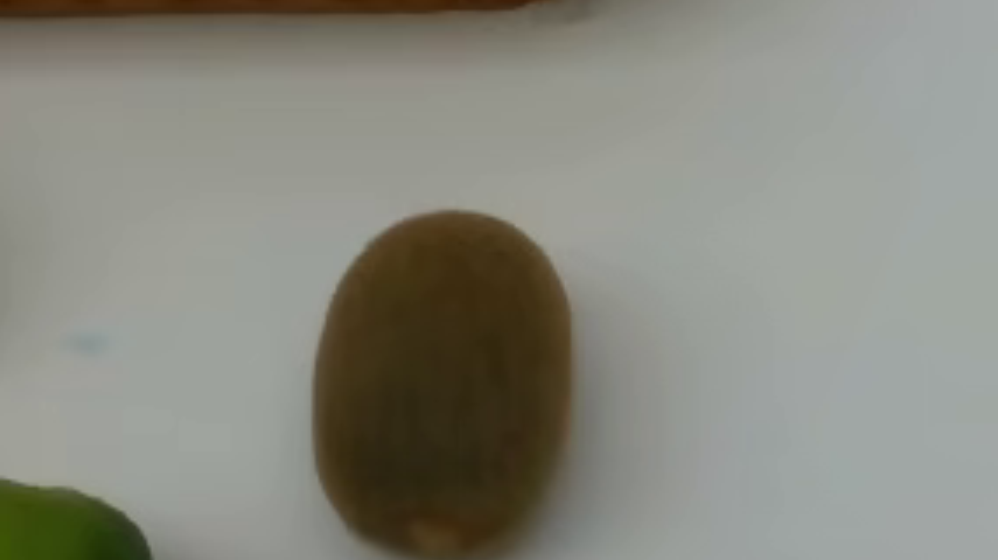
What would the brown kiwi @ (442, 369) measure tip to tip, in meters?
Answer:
0.074
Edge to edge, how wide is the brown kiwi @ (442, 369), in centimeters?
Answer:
5.2
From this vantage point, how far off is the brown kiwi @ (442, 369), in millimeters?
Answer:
426
